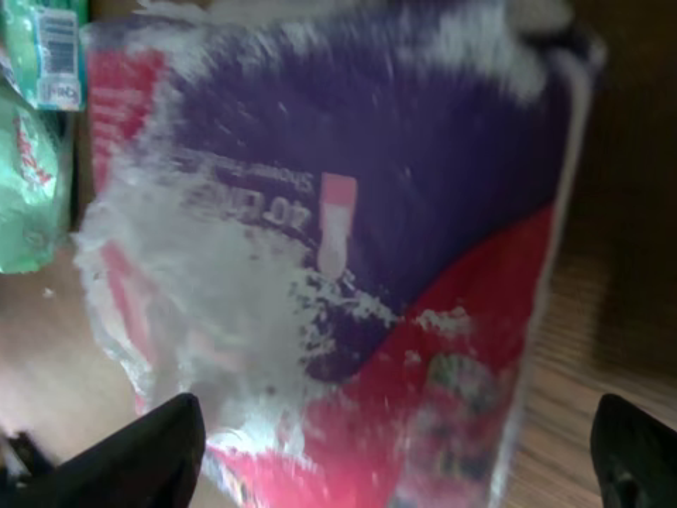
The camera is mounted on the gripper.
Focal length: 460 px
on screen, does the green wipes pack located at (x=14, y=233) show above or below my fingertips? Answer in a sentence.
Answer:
The green wipes pack located at (x=14, y=233) appears above the fingertips in the shot.
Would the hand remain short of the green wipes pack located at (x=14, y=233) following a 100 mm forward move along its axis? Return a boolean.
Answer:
true
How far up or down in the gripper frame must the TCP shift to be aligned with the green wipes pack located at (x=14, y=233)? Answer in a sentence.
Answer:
The TCP, moving up or down in the gripper frame to center on the green wipes pack located at (x=14, y=233), needs to go 30 mm down.
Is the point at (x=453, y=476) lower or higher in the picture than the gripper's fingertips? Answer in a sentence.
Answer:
The point at (x=453, y=476) is lower in the picture.
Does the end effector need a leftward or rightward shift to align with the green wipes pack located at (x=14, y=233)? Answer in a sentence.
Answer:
To line up with the green wipes pack located at (x=14, y=233), the gripper must shift left.
